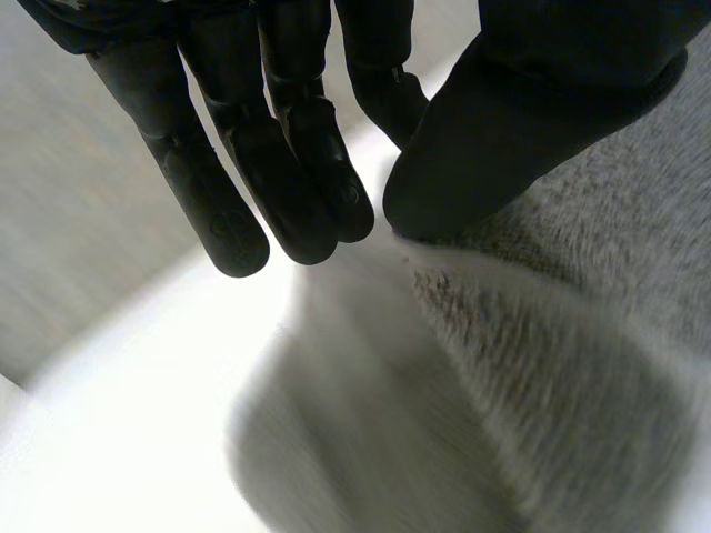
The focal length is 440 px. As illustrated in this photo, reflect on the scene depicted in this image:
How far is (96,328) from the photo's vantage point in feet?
2.07

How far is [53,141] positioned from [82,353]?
0.944 ft

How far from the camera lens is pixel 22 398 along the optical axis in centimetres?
58.3

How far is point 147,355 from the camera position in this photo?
453 millimetres

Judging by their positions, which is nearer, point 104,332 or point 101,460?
point 101,460

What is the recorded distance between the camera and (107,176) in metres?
0.58

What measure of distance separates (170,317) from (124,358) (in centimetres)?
6.5

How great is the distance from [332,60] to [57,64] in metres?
0.36

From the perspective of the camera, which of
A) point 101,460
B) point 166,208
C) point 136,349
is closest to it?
point 101,460

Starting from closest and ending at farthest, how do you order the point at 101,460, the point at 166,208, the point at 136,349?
1. the point at 101,460
2. the point at 136,349
3. the point at 166,208

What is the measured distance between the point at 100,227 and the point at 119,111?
0.16m

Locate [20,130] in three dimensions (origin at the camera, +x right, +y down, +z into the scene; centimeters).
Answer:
(-41.6, -17.3, 53.5)

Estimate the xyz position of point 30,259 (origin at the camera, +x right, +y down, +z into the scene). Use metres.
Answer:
(-0.435, -0.015, 0.577)

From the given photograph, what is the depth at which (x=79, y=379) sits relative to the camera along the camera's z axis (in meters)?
0.52

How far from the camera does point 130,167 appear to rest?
591 mm

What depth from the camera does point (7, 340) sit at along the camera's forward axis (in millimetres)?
593

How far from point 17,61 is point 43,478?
1.547 ft

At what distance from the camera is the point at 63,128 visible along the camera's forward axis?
1.807 ft

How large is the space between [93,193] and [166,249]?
117 mm

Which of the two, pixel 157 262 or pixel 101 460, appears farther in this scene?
pixel 157 262

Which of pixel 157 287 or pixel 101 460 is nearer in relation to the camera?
pixel 101 460

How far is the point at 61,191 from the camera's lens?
56.9 cm

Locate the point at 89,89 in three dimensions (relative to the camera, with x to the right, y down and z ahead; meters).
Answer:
(-0.340, -0.230, 0.549)
